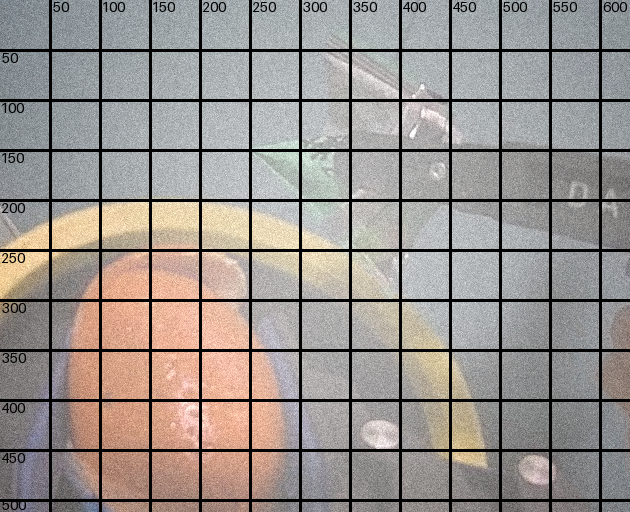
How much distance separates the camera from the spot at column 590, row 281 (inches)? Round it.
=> Somewhere near 13 inches.
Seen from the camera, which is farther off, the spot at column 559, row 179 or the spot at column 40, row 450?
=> That would be the spot at column 559, row 179.
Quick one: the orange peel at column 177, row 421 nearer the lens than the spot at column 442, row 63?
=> Yep
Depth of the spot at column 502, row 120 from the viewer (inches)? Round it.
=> Approximately 13 inches.
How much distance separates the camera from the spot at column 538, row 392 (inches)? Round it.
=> I'd estimate 15 inches.
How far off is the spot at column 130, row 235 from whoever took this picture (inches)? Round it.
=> 11 inches, roughly.
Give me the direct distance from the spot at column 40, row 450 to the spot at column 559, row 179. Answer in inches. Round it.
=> 4 inches
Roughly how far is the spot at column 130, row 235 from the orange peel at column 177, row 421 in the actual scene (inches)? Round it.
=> That's roughly 9 inches.
